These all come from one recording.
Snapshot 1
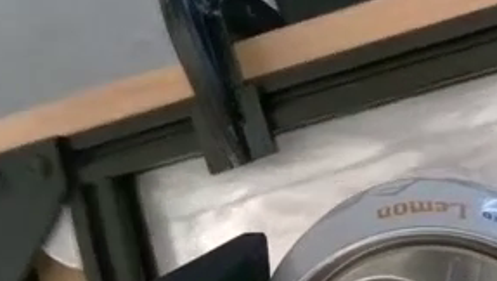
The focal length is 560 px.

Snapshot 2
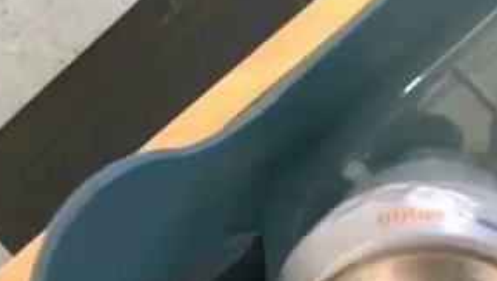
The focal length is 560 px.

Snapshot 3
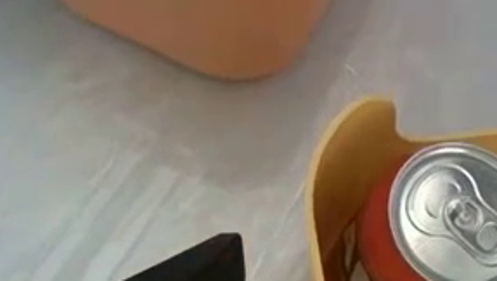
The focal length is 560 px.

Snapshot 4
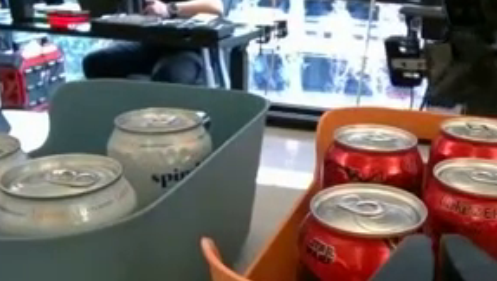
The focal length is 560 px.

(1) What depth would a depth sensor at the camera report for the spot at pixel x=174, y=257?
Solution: Depth: 31.4 cm.
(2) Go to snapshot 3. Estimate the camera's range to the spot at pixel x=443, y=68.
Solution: The spot at pixel x=443, y=68 sits about 35.4 cm away.
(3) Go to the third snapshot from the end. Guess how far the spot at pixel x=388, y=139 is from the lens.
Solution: Estimated at 20.5 cm.
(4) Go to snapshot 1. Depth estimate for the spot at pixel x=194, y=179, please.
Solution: I'd estimate 22.6 cm.
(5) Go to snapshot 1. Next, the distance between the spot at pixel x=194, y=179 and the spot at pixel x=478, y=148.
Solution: Roughly 10.8 cm.
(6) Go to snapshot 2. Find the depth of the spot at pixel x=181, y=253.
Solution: Its depth is about 14.3 cm.
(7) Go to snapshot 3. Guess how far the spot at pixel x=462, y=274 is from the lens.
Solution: 17.6 cm from the camera.
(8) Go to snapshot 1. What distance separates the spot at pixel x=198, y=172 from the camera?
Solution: I'd say 22.5 cm.
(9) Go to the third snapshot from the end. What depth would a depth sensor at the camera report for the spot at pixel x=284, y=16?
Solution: I'd say 58.6 cm.
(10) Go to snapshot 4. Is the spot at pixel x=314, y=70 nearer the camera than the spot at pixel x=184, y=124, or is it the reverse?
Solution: That would be the spot at pixel x=184, y=124.
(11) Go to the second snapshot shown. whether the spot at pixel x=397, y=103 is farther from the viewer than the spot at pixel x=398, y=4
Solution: yes
